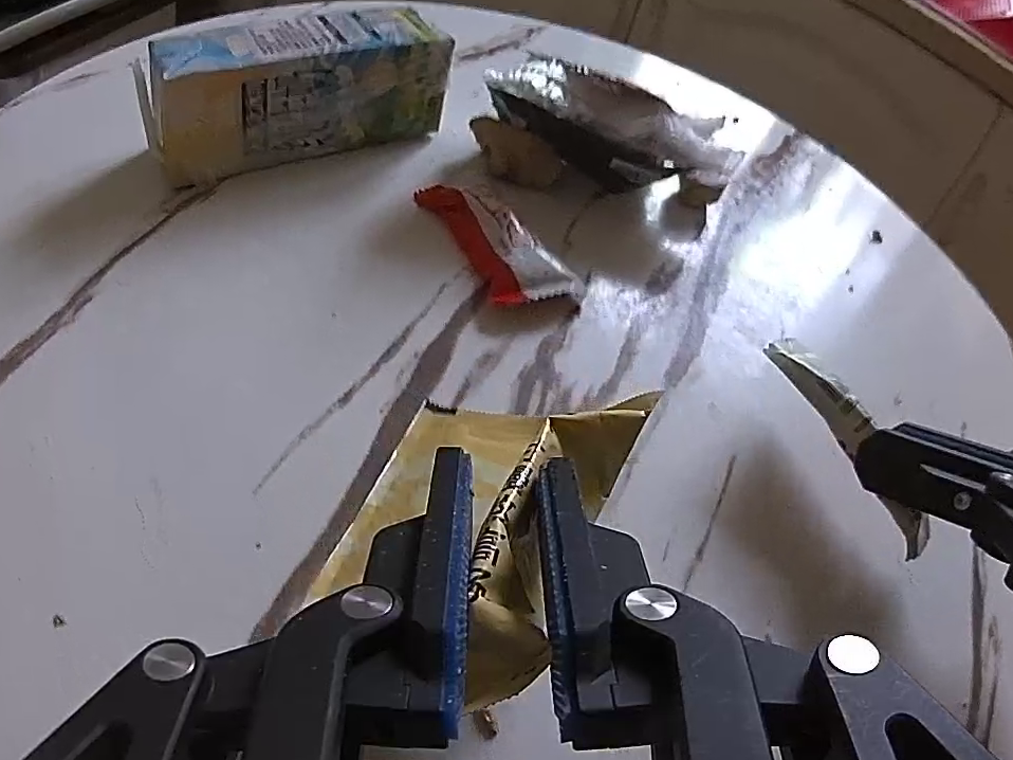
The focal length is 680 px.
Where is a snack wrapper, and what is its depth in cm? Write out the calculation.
Pixel: (518, 269)
Edges: (475, 269), (521, 223)
Span in pixels = √((521 − 475)² + (269 − 223)²) = 65 px
Actual span ≈ 2.6 cm
Distance = focal length × actual span / span in pixels = 680 × 2.6 / 65 = 27.2 cm
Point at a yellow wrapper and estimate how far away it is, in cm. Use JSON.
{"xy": [507, 450], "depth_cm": 13.3}
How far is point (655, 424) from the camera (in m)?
0.239
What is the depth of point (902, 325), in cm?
32.0
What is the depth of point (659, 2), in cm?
73.2
